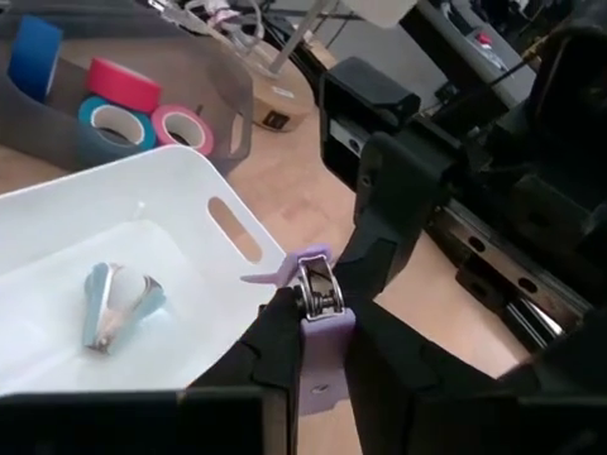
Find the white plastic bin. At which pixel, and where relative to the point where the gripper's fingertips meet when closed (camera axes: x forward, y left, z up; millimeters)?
(62,272), offset (149, 162, -9)

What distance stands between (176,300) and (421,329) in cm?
29.5

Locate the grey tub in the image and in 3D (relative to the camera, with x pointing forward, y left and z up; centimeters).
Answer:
(214,95), at (43.6, 9.6, 14.2)

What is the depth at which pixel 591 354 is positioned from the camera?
12.7cm

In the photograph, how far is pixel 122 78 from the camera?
328mm

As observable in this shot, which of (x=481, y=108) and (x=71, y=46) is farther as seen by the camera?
(x=481, y=108)

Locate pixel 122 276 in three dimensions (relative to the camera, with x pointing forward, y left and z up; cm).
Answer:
(25.9, 11.8, -3.2)

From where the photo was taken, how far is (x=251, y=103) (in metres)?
0.374

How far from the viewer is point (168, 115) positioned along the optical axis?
370 mm

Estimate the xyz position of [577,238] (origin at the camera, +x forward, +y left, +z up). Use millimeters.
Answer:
(127, -82, -3)

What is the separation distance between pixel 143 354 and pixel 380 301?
269 millimetres

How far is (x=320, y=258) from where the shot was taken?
9.9 cm

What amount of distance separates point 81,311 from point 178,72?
298mm

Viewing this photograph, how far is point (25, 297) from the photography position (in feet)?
0.779

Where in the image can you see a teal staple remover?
(98, 309)

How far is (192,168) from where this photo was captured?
11.37 inches

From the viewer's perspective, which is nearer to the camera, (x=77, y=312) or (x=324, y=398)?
(x=324, y=398)

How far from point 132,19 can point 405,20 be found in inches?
25.26

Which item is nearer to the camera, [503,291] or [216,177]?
[503,291]

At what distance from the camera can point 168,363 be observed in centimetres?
27.0
